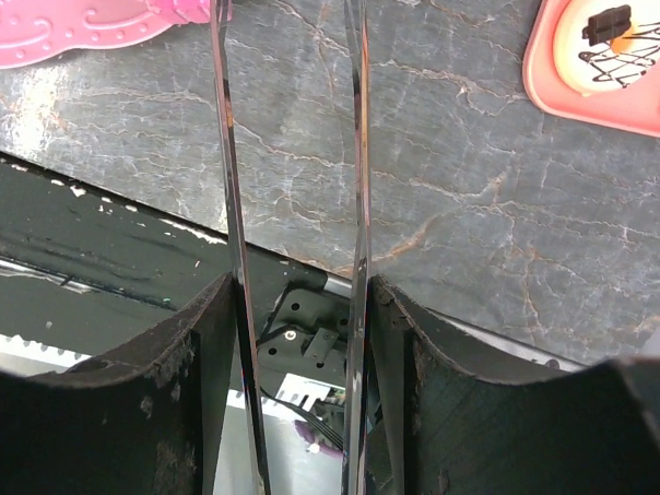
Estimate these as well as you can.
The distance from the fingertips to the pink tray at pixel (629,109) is 30 cm.
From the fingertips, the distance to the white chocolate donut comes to 25 cm.
